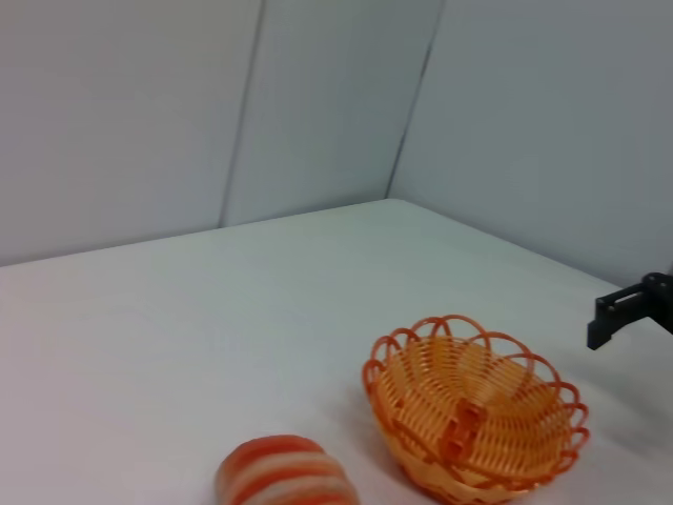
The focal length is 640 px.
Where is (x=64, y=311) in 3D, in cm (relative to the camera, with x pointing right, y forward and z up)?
(-16.6, 40.6, -3.6)

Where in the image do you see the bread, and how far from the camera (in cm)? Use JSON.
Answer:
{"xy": [286, 475], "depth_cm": 26.1}

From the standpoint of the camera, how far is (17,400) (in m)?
0.319

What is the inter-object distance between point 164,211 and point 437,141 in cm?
44.9

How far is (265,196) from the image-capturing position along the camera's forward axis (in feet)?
2.162

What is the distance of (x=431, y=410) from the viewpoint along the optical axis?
386 millimetres

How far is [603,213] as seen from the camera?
31.28 inches

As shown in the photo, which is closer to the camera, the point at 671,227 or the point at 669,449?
the point at 669,449

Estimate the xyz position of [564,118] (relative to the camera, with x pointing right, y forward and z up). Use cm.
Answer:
(28.6, 78.9, 16.8)

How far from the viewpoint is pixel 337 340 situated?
1.537 ft

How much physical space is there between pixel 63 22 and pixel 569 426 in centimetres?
38.5

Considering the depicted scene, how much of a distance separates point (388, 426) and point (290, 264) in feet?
0.882

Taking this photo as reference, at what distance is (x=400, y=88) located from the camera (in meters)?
0.808

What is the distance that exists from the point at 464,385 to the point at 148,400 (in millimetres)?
196

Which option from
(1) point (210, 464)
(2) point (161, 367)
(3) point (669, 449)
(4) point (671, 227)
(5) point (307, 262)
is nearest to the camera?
(1) point (210, 464)

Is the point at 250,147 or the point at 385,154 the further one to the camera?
the point at 385,154

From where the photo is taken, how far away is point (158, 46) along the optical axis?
18.29 inches

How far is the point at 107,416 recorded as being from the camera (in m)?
0.326
